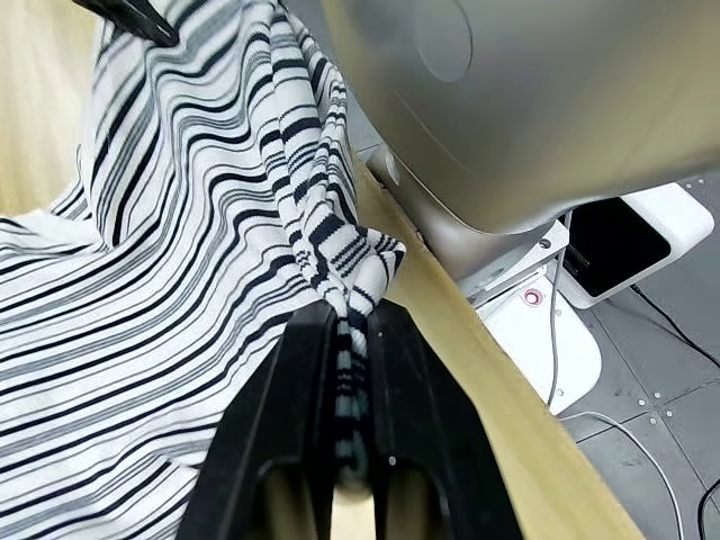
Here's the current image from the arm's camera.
Question: If you measured from the camera, would the spot at pixel (102, 205) or the spot at pixel (327, 507) be closer?
Answer: the spot at pixel (327, 507)

Question: I'd like to know how much farther the spot at pixel (369, 182) is than the spot at pixel (313, 360) from where the camera is. (Unit: centimetres) No need to be exact. Spell it out.
Answer: fifteen centimetres

Question: Does the spot at pixel (414, 205) appear deeper in the image than the spot at pixel (324, 80)? Answer yes or no.
Answer: yes

Question: How far apart, point to point, are the spot at pixel (324, 80) and the spot at pixel (327, 507)? (Unit: centimetres) No need to be exact. Spell it out.
Answer: thirteen centimetres

Question: How far apart, point to point, are the spot at pixel (369, 182) and the spot at pixel (102, 187)? (Unit: centimetres) No need to be exact. Spell it out.
Answer: sixteen centimetres

Question: Give me the range from the camera to the spot at pixel (102, 187). (Unit: centimetres) No need to be exact. Spell it out.
Answer: twenty-one centimetres

